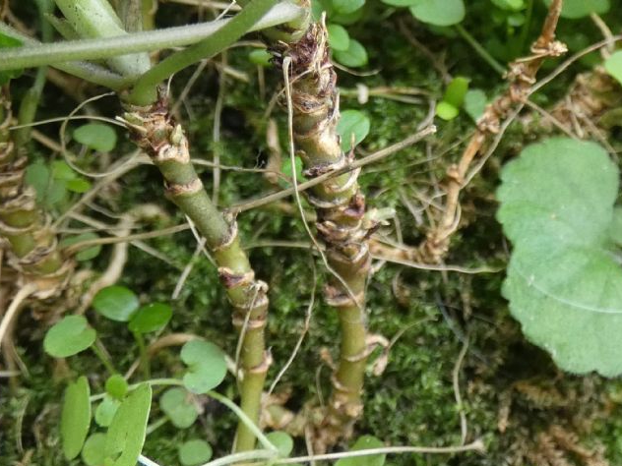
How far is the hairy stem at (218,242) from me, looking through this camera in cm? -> It's 14.2 cm away.
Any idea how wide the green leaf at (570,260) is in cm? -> Just about 1.8 cm.
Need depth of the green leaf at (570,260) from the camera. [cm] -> That's 16.8 cm.
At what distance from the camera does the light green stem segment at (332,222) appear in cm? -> It's 14.5 cm away.
